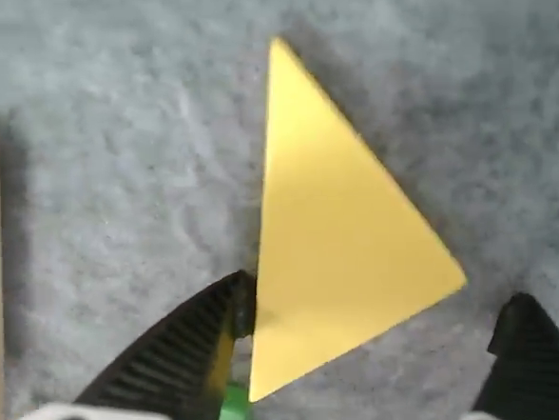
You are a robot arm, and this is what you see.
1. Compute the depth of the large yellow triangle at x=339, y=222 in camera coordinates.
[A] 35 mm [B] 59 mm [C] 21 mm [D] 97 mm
[D]
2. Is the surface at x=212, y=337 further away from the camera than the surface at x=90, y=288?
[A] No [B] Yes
[A]
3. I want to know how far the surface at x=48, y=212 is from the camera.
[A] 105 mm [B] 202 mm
[A]
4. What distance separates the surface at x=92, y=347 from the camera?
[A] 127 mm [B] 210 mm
[A]
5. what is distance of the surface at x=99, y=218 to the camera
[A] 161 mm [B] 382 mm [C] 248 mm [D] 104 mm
[D]
